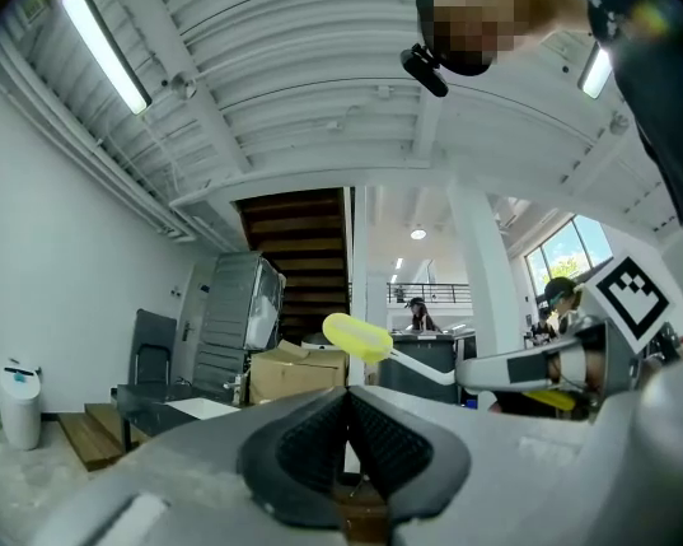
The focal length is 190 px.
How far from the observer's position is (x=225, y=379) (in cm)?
120.3

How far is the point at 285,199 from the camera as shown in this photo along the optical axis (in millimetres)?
2087

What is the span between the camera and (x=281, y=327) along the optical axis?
325.3 centimetres

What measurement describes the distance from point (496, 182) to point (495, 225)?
69.5 centimetres

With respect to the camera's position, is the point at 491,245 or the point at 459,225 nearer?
the point at 491,245

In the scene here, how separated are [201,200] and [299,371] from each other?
7.219 ft

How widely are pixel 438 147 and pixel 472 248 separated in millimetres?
1062

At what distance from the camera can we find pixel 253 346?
1.375 meters

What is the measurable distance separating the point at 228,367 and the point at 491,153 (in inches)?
117.70

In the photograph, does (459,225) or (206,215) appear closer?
(459,225)

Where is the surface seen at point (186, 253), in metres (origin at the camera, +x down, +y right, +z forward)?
(-0.357, -2.545, 2.669)

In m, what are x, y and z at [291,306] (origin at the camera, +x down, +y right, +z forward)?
(0.534, -0.808, 3.032)

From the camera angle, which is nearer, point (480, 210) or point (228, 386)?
point (228, 386)

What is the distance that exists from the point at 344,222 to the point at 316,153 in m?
0.774

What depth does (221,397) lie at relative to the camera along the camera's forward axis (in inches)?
34.64

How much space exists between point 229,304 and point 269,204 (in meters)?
1.244

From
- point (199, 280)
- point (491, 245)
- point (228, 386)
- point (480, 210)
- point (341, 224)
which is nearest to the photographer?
point (228, 386)

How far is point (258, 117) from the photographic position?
53.13 inches

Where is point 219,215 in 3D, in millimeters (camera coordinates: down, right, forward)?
(-799, -1643, 2318)

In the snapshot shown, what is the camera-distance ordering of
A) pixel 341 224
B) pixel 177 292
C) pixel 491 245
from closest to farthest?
pixel 491 245 < pixel 341 224 < pixel 177 292

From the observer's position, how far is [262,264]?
1631 millimetres

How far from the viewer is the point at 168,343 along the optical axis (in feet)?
6.628

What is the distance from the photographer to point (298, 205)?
2.067m
